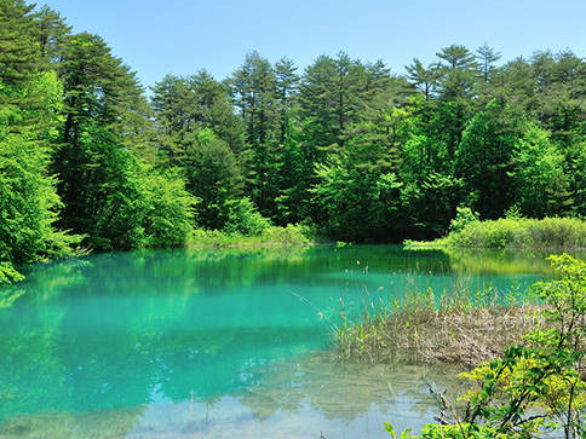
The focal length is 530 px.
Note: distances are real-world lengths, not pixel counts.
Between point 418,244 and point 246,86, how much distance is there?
22.9 meters

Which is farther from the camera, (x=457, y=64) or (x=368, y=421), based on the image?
(x=457, y=64)

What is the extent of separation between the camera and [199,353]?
26.2ft

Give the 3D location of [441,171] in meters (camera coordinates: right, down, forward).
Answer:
(10.11, -3.31, 37.37)

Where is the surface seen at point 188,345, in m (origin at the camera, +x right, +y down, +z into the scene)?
(-1.71, 2.05, 8.54)

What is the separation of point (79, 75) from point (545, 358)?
3027cm

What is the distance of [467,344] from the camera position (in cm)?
670

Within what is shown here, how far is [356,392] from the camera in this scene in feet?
19.3

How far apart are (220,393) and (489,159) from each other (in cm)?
3320

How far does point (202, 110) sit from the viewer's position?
4361 cm

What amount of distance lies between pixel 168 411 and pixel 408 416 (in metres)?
2.39

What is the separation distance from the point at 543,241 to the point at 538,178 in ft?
27.8

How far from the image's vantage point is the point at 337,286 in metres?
14.6

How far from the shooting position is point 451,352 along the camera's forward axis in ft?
22.4

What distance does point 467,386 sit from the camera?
19.7 feet

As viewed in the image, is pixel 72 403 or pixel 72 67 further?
pixel 72 67

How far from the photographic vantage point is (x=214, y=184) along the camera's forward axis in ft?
126

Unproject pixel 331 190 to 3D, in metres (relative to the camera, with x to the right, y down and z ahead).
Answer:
(2.66, -2.05, 38.08)

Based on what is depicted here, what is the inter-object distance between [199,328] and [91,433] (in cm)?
510

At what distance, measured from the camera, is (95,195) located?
30323 mm

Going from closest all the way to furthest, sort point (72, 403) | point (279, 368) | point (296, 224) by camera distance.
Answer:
1. point (72, 403)
2. point (279, 368)
3. point (296, 224)

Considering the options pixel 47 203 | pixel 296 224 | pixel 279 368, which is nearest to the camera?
pixel 279 368

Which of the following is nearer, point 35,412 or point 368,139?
point 35,412
